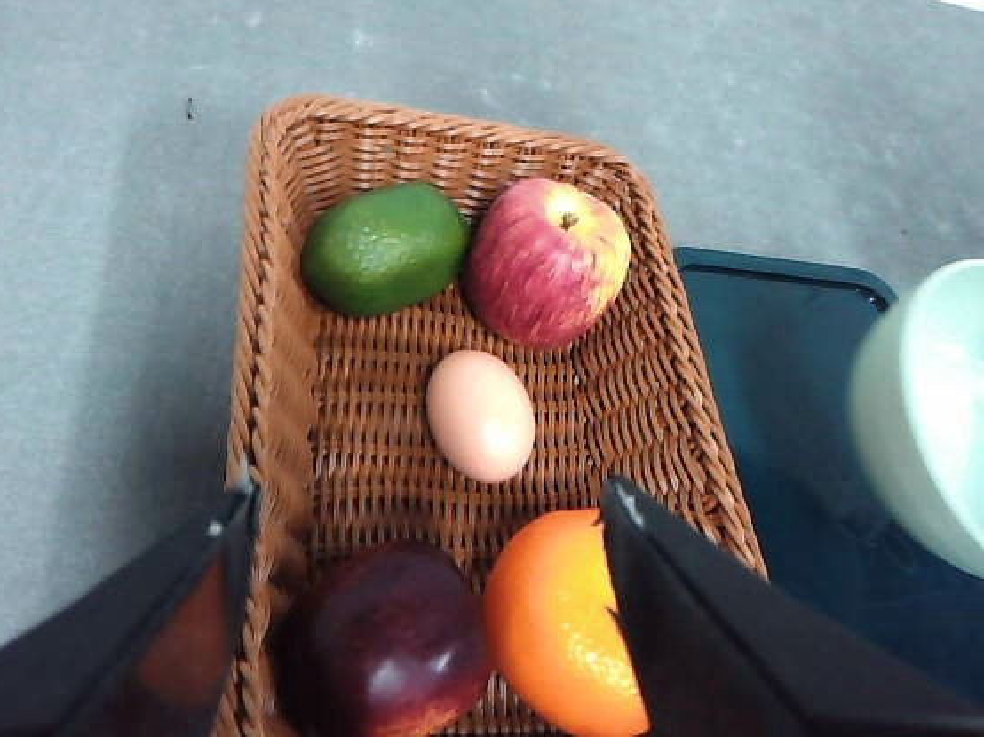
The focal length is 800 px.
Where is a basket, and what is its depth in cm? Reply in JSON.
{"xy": [331, 434], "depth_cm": 34.2}
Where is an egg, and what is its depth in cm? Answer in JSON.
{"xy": [480, 412], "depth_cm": 32.6}
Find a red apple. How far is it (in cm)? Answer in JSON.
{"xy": [547, 265], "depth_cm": 34.1}
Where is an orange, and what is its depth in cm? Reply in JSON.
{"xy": [555, 640], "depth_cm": 26.7}
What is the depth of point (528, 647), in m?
0.270
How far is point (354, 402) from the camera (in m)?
0.352
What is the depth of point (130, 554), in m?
0.306
